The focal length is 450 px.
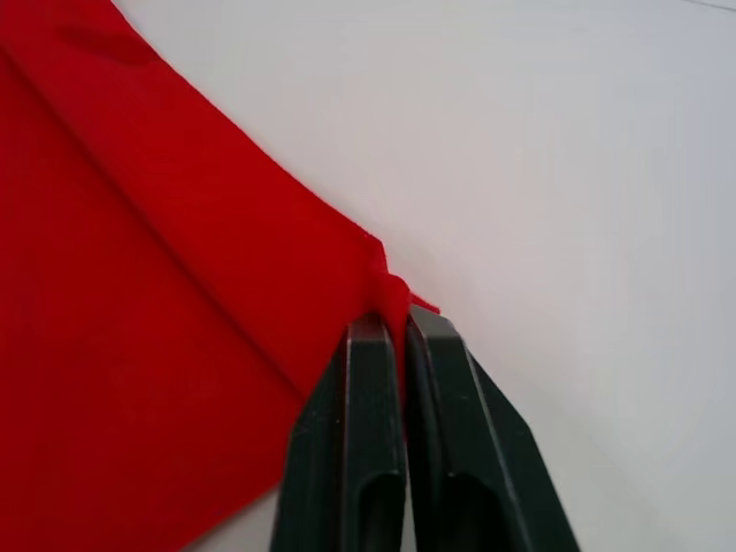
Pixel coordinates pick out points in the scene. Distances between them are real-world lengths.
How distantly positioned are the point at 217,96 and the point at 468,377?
0.557 feet

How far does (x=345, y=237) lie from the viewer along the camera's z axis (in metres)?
0.128

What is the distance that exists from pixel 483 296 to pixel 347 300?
3.4 centimetres

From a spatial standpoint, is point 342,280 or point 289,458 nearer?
point 289,458

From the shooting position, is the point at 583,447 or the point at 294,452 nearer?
the point at 294,452

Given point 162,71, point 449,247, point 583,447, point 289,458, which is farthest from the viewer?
point 162,71

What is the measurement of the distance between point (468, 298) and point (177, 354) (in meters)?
0.073

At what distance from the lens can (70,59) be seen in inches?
7.29

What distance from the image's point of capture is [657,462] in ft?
0.293

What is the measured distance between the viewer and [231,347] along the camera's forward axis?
11.0cm

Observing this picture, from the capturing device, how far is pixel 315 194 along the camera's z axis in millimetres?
139

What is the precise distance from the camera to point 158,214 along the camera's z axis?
137 millimetres

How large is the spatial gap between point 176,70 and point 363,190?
12.9 centimetres

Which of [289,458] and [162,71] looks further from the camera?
[162,71]

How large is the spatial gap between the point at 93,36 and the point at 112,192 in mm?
101

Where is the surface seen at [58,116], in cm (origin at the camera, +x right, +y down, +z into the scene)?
(-11.6, -5.8, 16.7)

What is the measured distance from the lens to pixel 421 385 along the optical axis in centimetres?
6.8

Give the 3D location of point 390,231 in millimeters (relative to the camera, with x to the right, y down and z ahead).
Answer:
(6, -11, 127)

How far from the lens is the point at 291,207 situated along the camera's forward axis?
136 millimetres

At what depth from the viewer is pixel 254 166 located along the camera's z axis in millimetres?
150

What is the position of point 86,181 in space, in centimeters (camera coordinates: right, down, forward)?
(-9.5, -3.1, 15.0)

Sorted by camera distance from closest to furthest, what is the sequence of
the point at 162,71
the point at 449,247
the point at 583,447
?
1. the point at 583,447
2. the point at 449,247
3. the point at 162,71

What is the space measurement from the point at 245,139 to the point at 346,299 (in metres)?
0.082
